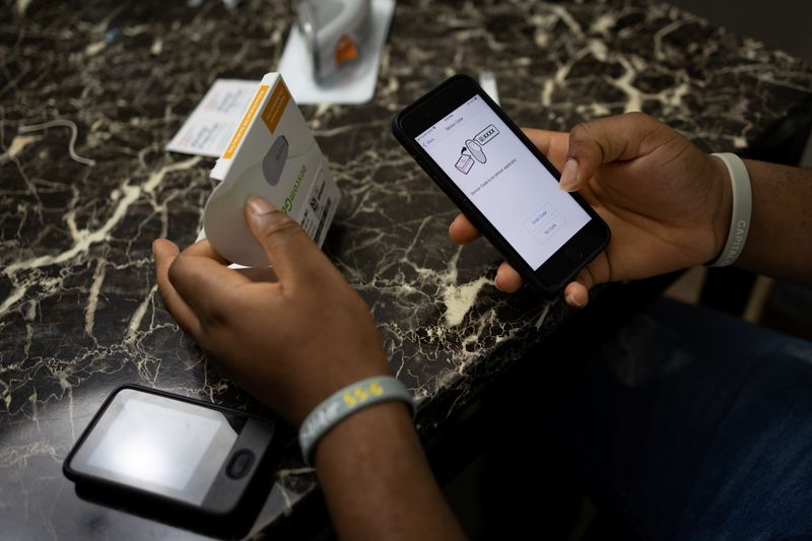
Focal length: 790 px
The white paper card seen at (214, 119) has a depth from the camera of 60.0 centimeters.
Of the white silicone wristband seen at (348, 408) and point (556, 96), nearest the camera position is the white silicone wristband seen at (348, 408).
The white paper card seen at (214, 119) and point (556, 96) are 26.1 centimeters apart.
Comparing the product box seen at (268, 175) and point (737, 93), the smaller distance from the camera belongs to the product box seen at (268, 175).
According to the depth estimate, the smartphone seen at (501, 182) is 47.0 centimeters from the camera.
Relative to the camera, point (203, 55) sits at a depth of 66.6 centimeters.
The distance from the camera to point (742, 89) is 59.3 centimeters.
